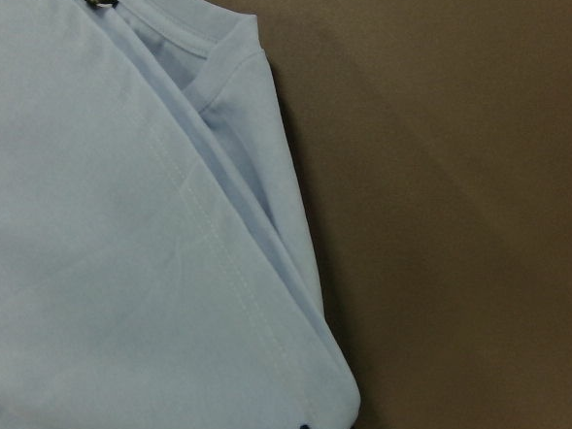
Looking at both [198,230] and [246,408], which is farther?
[198,230]

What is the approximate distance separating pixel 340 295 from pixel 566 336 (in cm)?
9.5

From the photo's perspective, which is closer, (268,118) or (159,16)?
(268,118)

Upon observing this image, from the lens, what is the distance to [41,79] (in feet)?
0.856

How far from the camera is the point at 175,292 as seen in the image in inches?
8.66

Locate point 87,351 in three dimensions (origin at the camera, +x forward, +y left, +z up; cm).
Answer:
(22.7, 9.9, -6.9)

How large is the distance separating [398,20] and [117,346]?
0.680ft

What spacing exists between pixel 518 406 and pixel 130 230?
19.8cm

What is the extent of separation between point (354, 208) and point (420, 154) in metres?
0.038

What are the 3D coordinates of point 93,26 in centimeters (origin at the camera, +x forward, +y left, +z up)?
(25.5, 11.0, 10.7)

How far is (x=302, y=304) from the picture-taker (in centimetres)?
18.8

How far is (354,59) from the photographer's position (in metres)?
0.211

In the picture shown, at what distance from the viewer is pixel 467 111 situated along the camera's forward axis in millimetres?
198

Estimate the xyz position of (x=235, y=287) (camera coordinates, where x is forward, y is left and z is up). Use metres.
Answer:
(0.206, 0.023, -0.034)

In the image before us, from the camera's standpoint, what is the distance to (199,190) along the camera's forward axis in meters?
0.222

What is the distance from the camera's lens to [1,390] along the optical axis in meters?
0.233

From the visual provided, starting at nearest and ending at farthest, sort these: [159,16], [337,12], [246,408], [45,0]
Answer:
[246,408]
[337,12]
[159,16]
[45,0]

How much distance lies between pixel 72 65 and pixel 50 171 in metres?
0.062

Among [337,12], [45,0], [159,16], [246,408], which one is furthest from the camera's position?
[45,0]

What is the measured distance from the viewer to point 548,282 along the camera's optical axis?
188mm

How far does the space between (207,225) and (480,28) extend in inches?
6.09

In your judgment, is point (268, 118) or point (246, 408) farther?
point (268, 118)

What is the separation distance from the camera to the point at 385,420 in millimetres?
199
